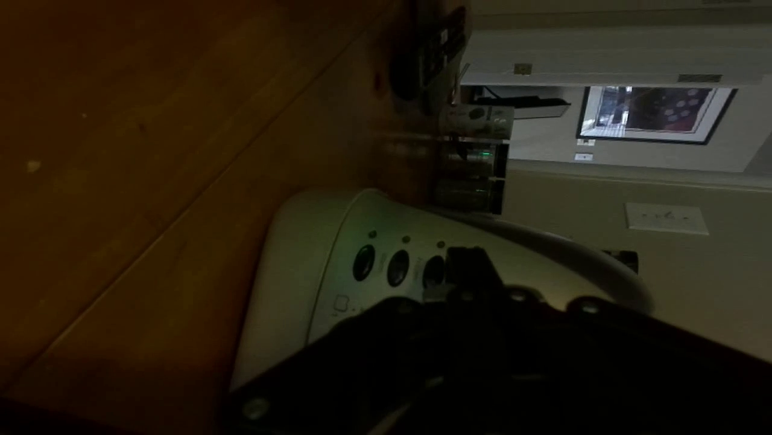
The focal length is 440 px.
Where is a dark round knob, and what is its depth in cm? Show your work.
Position in the image: (365, 255)
Endpoints: (358, 281), (369, 244)
Size in pixels = sqrt((369 - 358)**2 + (281 - 244)**2) = 39 px
Actual size ~ 1.7 cm
Depth = focal length * actual size / size in pixels = 440 * 1.7 / 39 = 19.2 cm
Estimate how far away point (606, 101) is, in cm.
261.4
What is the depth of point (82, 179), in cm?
13.1
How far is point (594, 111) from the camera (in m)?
2.671
